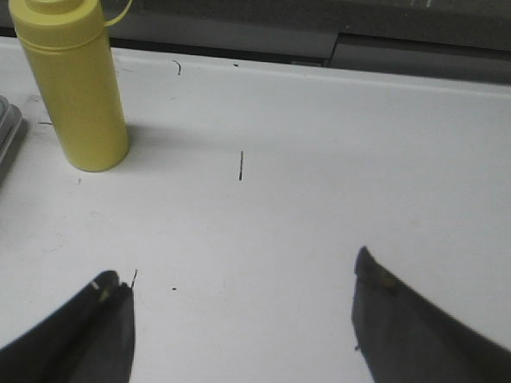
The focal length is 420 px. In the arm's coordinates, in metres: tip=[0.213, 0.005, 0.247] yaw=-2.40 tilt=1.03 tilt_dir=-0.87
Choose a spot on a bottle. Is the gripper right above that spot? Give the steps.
Bottle: at (76, 81)
Spot straight below the gripper: below the picture
Error right in the picture ≈ -0.113 m
Error up in the picture ≈ 0.210 m
Picture right, in the arm's axes = (cos(yaw), sin(yaw)) = (cos(-2.40), sin(-2.40)) = (-0.737, -0.675)
Picture up, in the arm's axes = (-sin(yaw), cos(yaw)) = (0.675, -0.737)
Move = error right × picture right + error up × picture up = -0.113 × (-0.737, -0.675) + 0.210 × (0.675, -0.737) = (0.225, -0.078) m
New position = tip + move = (0.213, 0.005) + (0.225, -0.078) = (0.438, -0.073) m
Distance to move = √(0.225² + (-0.078)²) = 0.238 m
Lined up (within 0.02 m)? 0.238 ≥ 0.02, so no
